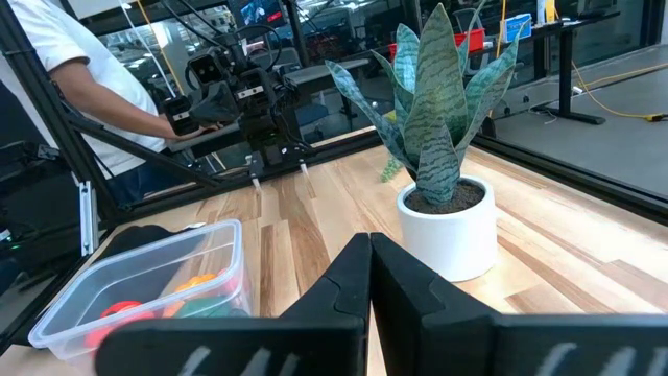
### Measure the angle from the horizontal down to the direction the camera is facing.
Roughly 23 degrees

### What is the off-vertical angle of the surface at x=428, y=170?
Roughly 16 degrees

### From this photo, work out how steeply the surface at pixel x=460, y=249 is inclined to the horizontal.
Roughly 89 degrees

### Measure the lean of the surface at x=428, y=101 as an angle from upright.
Roughly 26 degrees

